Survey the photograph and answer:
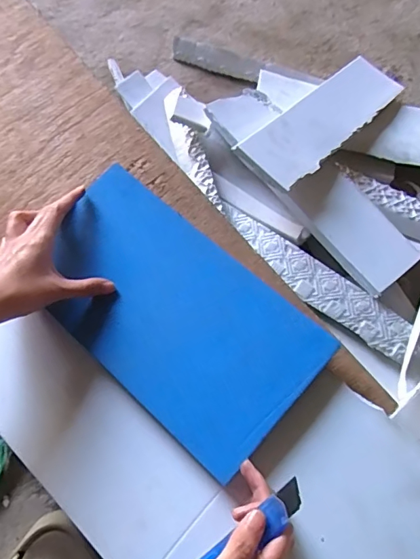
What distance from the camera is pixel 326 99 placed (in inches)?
21.80

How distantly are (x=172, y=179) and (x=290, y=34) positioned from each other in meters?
0.353

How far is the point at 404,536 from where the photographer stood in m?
0.371

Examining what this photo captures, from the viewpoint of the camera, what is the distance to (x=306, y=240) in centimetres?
51.1

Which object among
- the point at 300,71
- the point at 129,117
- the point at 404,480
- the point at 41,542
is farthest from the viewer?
the point at 300,71

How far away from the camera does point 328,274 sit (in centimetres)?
49.7

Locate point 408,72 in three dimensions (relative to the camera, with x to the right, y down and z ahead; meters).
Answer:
(0.283, -0.297, 0.651)

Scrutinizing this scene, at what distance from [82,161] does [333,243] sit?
0.950 ft

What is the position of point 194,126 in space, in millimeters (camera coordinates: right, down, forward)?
(-19, -185, 554)

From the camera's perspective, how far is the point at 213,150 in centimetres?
55.0

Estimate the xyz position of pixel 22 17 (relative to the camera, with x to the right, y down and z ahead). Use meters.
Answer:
(-0.238, -0.334, 0.586)

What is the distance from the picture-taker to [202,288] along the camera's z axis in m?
0.428

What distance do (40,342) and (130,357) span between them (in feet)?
0.266

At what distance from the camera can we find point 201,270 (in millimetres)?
432

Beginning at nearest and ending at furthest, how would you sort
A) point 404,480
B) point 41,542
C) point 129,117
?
point 404,480 → point 41,542 → point 129,117

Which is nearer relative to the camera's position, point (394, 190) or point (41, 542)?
point (41, 542)

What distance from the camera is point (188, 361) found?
41.5 centimetres

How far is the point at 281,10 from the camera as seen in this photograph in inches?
27.54

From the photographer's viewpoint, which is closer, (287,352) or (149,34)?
(287,352)

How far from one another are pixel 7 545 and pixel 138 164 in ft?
1.339

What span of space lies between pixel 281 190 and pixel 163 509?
0.314 metres

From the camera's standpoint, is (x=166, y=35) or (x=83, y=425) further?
(x=166, y=35)

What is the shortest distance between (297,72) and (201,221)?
30.4 cm
